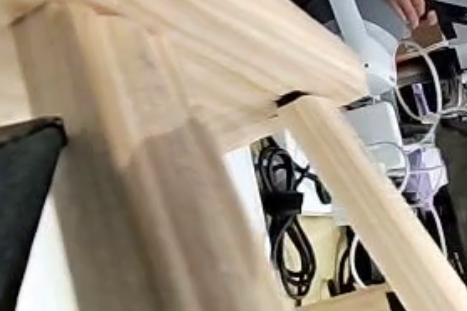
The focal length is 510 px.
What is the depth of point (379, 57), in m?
0.60
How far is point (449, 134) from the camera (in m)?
0.09
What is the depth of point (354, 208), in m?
0.20
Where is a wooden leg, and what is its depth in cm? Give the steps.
Pixel: (442, 306)
Edges: (401, 298), (450, 266)
Span in pixels = √((450 - 401)² + (298 - 266)²) = 59 px
Real span ≈ 2.2 cm
Depth = focal length · real span / span in pixels = 510 · 2.2 / 59 = 19.0 cm
